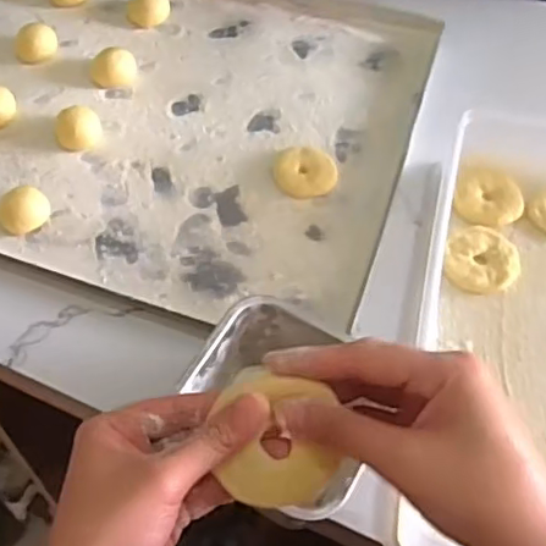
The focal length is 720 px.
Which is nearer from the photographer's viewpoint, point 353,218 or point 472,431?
point 472,431

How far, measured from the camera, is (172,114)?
2.238 ft

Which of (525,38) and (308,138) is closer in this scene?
(308,138)

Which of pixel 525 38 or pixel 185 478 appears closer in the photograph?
pixel 185 478

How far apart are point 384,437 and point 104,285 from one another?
13.04 inches

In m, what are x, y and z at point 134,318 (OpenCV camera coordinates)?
(-0.112, 0.036, 0.566)

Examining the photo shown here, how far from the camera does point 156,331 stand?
22.11 inches

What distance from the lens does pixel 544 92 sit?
749mm

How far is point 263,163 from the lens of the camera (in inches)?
25.55

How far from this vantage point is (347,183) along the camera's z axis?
65.0 cm

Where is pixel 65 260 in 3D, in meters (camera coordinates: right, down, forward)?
(-0.176, -0.010, 0.586)

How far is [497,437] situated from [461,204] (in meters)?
0.360

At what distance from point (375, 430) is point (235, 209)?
347 mm

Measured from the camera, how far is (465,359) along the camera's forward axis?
31.7 centimetres

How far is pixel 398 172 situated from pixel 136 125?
9.66 inches

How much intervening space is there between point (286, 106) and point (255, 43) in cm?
9.0

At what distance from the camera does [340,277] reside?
59.4 cm

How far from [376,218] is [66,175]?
277mm

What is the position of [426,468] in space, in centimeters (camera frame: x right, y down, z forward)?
(5.9, 7.8, 29.9)

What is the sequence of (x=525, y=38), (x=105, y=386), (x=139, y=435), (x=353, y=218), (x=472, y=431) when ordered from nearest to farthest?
(x=472, y=431) < (x=139, y=435) < (x=105, y=386) < (x=353, y=218) < (x=525, y=38)

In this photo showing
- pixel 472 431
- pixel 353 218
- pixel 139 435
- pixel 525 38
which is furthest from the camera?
pixel 525 38

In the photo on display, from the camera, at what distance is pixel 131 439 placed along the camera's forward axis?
0.327 meters

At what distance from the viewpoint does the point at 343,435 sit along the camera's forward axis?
315 millimetres
